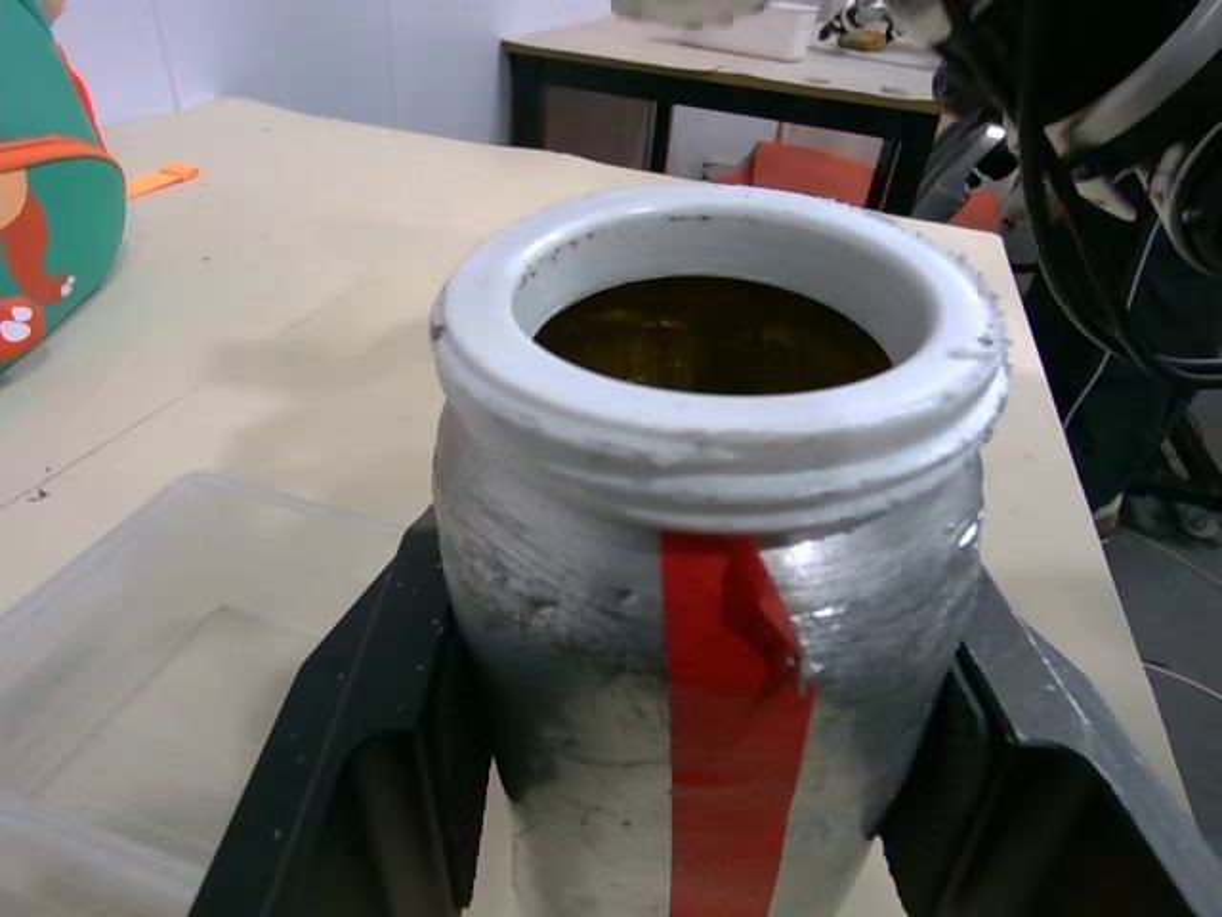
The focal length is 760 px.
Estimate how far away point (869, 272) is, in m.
0.063
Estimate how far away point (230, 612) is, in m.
0.234
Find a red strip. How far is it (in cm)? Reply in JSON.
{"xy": [722, 807], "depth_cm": 6.1}
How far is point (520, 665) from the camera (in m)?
0.060
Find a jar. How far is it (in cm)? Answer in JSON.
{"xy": [579, 478], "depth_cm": 5.2}
